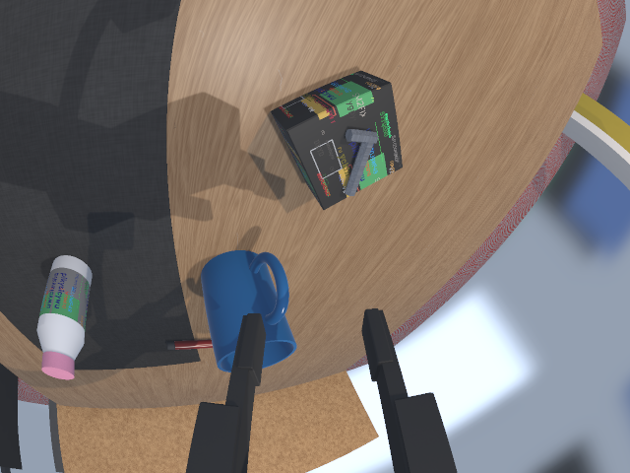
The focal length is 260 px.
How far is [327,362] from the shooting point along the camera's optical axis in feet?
2.39

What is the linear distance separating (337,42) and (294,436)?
0.98m

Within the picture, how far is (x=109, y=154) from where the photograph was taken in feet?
0.43

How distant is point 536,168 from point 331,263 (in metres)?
0.52

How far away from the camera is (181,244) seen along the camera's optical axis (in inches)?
8.51

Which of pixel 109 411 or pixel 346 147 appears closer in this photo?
pixel 346 147

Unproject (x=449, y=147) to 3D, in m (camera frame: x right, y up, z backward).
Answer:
(0.158, 0.105, -0.262)

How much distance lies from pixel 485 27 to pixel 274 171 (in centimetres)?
26.1

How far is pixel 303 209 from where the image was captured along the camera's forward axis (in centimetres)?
24.7

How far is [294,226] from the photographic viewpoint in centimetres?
25.8

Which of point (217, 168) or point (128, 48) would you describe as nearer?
point (128, 48)

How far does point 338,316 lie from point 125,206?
1.345 ft

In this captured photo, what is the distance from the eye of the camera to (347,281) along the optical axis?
38.7 cm

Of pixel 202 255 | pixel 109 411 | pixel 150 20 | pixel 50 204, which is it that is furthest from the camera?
pixel 109 411

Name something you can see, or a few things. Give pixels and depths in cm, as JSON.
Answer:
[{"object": "hex key", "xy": [360, 156], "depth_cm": 16.8}, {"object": "box", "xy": [328, 127], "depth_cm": 14.9}, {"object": "marker", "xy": [189, 344], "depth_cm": 32.8}, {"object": "bottle", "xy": [64, 315], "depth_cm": 12.8}, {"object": "mug", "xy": [244, 295], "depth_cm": 21.5}]

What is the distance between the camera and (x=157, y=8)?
0.09m

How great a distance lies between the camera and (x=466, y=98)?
21.6cm

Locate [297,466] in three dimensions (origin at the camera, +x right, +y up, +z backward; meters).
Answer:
(-0.056, -0.747, -0.602)
